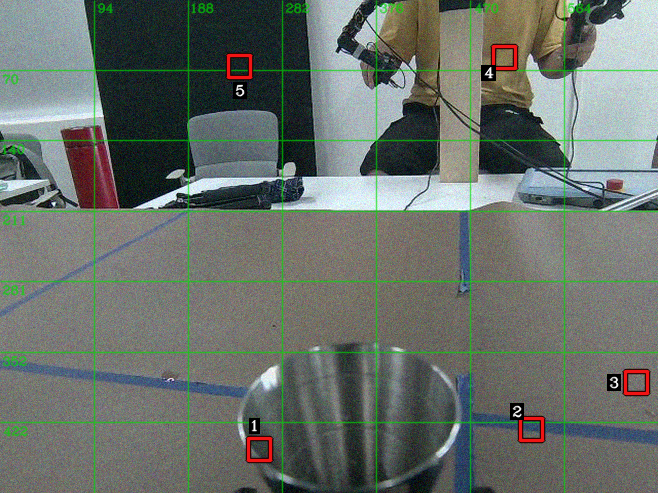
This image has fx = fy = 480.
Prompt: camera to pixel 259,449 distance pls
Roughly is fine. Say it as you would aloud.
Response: One hundred fourteen millimetres

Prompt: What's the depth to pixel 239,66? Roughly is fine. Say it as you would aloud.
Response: Two thousand three hundred fifty-four millimetres

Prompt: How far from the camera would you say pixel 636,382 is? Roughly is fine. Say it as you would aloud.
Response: Two hundred eighty-two millimetres

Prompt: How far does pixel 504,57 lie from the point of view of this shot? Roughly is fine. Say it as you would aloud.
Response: One thousand four hundred seventy-seven millimetres

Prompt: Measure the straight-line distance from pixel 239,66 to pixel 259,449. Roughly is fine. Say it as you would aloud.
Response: Two thousand four hundred seventy-one millimetres

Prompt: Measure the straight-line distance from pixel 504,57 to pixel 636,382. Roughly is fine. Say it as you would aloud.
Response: One thousand four hundred seventeen millimetres

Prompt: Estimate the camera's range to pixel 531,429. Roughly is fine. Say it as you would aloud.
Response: Two hundred fifty-three millimetres

